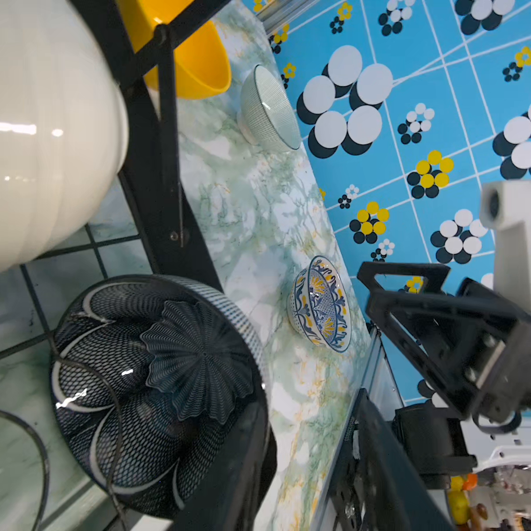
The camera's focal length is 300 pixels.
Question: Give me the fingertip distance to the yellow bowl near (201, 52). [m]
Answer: 0.358 meters

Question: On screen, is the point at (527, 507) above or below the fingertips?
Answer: below

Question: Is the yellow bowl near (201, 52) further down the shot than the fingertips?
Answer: no

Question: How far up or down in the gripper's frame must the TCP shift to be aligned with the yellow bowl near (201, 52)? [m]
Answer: up: 0.122 meters

